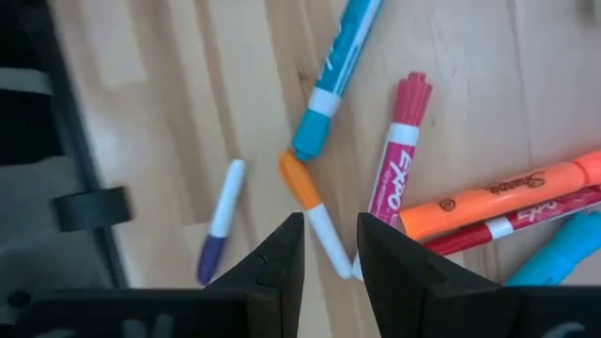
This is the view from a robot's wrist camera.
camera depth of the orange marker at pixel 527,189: 0.158 metres
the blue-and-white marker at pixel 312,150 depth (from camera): 0.171 metres
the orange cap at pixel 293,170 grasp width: 0.014 metres
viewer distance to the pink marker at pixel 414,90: 0.162 metres
